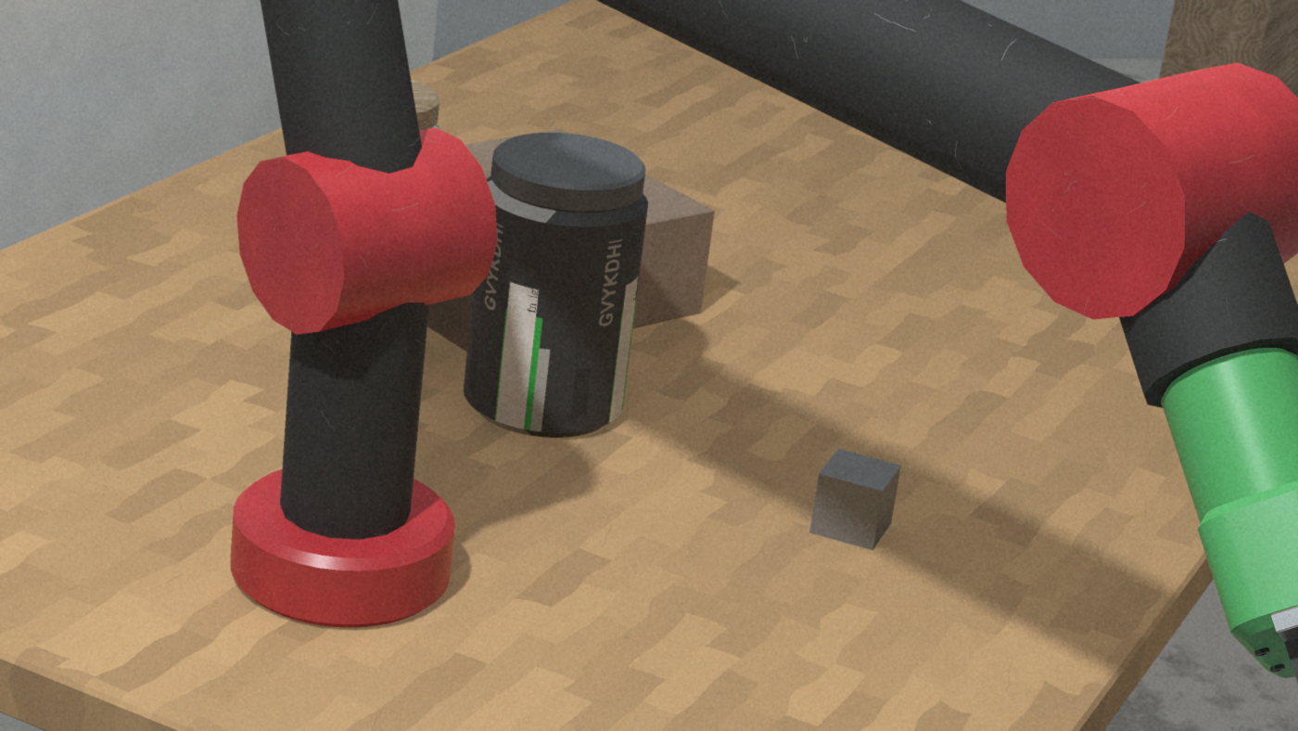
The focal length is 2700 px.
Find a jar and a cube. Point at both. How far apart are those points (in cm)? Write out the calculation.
Jar: pixel (558, 286), depth ≈ 134.4 cm
Cube: pixel (855, 499), depth ≈ 130.8 cm
Gap across the image ≈ 17.9 cm
Depth gap = 134.4 - 130.8 = 3.6 cm
Distance = √(gap across the image² + depth gap²) = √(17.9² + 3.6²) = 18.3 cm
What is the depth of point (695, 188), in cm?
174.2
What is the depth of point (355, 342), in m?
1.152
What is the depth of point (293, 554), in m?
1.177
